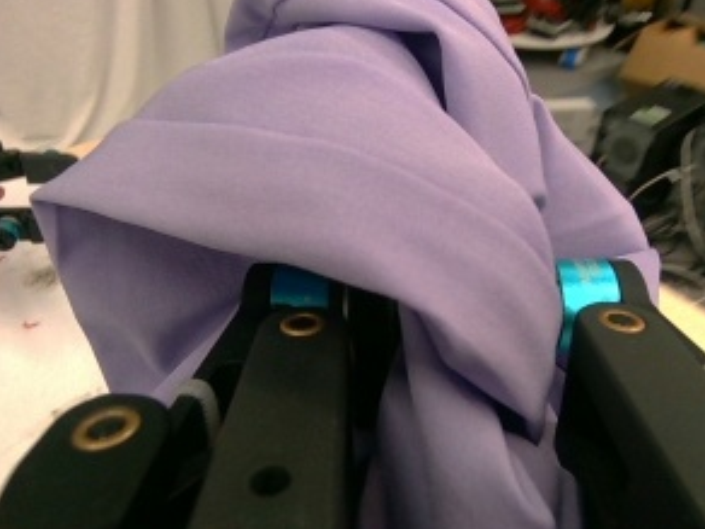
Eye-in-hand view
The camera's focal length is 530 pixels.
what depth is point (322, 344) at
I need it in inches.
That's 3 in.
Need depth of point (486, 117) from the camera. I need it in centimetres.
Point (486, 117) sits about 9 cm away.
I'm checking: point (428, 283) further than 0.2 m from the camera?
Nope
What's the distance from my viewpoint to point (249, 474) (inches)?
Point (249, 474) sits about 2 in away.
